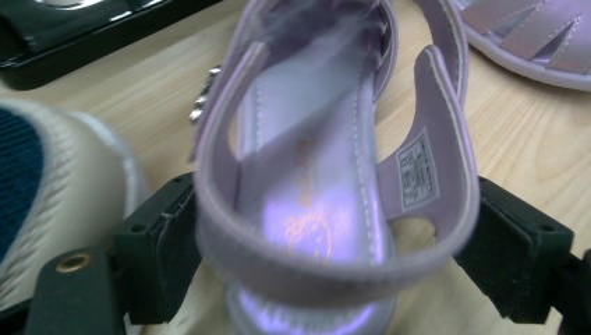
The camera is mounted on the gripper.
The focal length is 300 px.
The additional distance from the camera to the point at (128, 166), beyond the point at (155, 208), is 2.0 centimetres.
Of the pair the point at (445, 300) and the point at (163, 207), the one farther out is the point at (445, 300).
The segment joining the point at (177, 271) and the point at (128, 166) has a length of 3.9 centimetres.
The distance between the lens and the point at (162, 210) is 6.9 centimetres.
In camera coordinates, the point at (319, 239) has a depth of 9.0 centimetres.
